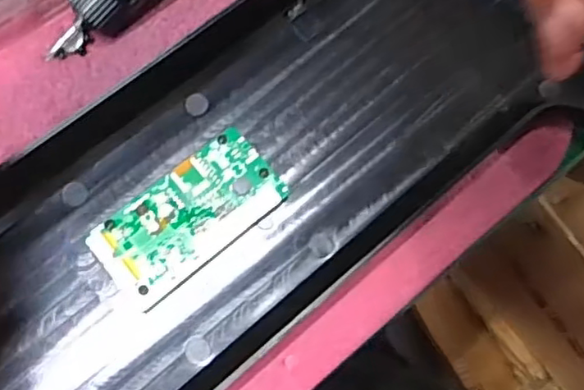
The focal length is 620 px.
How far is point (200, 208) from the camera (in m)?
0.306
